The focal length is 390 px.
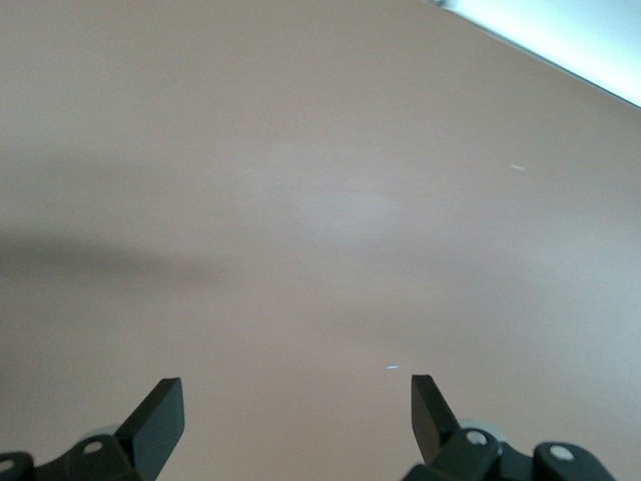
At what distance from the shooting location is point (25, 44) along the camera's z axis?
12.86 inches

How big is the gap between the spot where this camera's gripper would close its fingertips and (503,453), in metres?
0.086

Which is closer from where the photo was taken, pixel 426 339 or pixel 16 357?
pixel 16 357

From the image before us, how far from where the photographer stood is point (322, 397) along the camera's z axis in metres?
0.460

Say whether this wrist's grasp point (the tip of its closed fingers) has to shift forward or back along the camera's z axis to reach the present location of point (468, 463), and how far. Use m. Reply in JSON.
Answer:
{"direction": "back", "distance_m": 0.070}

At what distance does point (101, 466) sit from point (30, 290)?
1.110 feet

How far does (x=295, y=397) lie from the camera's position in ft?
1.478

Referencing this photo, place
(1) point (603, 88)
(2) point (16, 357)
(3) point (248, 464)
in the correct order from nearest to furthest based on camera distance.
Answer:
1. (2) point (16, 357)
2. (3) point (248, 464)
3. (1) point (603, 88)

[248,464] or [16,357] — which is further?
[248,464]

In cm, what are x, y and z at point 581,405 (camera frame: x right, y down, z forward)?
(39.8, 25.2, 59.1)

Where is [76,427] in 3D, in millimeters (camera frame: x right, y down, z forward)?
(-247, 186, 385)

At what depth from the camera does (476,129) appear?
1.521ft

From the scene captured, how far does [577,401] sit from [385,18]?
60.7 centimetres

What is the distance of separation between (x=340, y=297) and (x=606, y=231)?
408 mm

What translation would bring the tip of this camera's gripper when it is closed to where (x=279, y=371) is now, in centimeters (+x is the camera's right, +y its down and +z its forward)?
(-3.8, 8.7, 27.6)

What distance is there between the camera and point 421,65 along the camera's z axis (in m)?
0.431

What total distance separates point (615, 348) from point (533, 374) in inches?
6.19

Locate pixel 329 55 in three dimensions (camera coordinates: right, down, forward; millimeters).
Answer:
(6, -194, 401)

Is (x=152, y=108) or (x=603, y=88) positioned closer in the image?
(x=152, y=108)

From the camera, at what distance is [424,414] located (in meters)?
0.128

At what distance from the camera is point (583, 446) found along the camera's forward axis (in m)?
0.607

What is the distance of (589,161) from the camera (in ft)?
1.710

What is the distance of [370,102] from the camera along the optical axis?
42.1cm

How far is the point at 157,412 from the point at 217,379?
1.034 ft

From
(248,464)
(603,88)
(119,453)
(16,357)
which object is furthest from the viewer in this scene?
(603,88)

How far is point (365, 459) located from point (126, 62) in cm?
51.8

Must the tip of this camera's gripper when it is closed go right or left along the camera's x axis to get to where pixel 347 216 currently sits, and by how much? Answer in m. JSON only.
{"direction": "right", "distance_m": 0.038}
